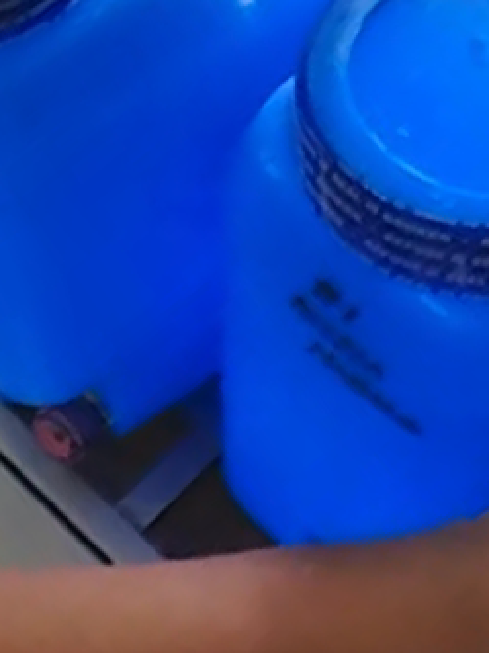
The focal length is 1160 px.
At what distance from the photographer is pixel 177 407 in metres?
0.765

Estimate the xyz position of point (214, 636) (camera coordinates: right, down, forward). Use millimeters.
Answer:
(-9, 91, 343)

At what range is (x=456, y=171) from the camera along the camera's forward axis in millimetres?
370

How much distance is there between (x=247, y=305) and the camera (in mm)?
573

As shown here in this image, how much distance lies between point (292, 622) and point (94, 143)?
229mm

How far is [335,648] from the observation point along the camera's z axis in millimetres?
346

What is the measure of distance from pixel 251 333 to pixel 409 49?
223 mm

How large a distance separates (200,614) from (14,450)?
44.8 cm

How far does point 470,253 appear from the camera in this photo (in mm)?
365

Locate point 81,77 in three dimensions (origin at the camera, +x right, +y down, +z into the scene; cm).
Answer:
(-6.4, -9.7, 44.7)

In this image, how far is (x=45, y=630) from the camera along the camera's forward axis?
335 mm

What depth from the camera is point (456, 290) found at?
0.382 meters

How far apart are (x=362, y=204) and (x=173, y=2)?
0.479 feet

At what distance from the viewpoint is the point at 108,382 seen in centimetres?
68.9

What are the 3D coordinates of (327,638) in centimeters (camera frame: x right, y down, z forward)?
(2.4, 9.1, 34.5)

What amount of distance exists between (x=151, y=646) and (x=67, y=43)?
0.227 m

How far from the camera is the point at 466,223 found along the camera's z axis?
35.4cm

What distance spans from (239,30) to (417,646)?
262 millimetres
